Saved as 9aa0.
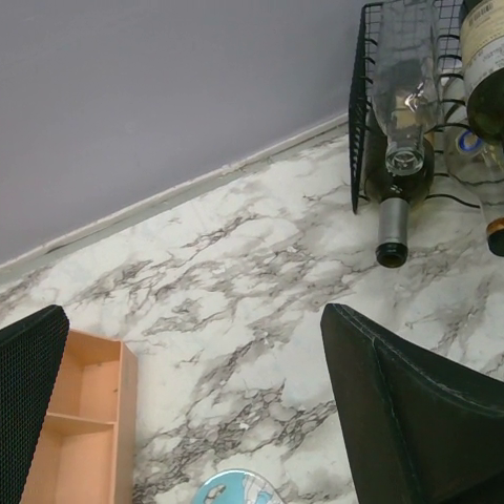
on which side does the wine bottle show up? Right.
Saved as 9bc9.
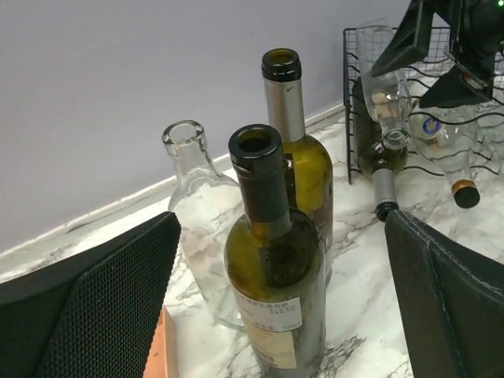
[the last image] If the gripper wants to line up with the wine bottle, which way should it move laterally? Right.
